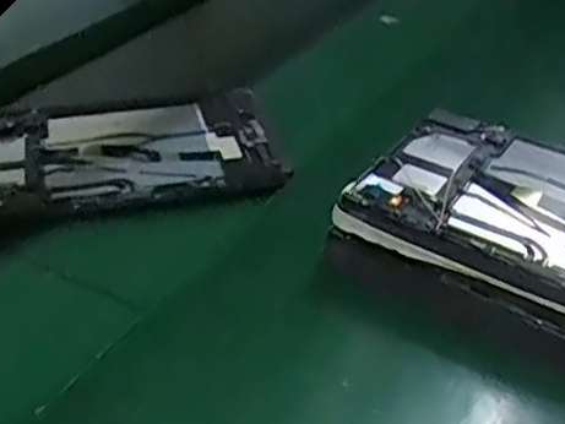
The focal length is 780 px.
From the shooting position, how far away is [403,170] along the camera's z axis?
509mm

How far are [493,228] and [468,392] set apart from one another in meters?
0.102

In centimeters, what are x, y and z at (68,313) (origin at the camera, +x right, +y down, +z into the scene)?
(-13.6, 6.4, 49.2)

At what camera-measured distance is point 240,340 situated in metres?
0.475

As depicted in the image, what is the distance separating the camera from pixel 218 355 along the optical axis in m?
0.467

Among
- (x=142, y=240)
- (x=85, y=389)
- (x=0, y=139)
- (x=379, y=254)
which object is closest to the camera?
(x=85, y=389)

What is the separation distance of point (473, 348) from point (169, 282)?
0.201 meters

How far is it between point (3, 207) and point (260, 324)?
214 millimetres

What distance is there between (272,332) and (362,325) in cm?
5.5

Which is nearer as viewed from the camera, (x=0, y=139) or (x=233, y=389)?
(x=233, y=389)

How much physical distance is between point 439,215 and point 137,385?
20.7 cm

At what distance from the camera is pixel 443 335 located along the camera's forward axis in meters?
0.471

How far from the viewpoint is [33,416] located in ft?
1.350

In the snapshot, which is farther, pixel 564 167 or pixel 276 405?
pixel 564 167

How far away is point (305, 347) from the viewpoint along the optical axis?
46.5cm

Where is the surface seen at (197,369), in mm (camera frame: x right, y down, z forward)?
(-50, 93, 456)

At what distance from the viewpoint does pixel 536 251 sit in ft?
1.508

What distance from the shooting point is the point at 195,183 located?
0.593m

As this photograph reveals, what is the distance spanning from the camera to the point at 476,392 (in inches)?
17.37

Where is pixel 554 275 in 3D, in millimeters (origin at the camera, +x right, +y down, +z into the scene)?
(154, 36, 438)

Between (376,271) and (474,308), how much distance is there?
0.212 feet

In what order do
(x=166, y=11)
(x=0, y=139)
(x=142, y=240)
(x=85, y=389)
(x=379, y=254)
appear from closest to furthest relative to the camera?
(x=85, y=389) → (x=379, y=254) → (x=142, y=240) → (x=0, y=139) → (x=166, y=11)

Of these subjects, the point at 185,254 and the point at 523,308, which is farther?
the point at 185,254
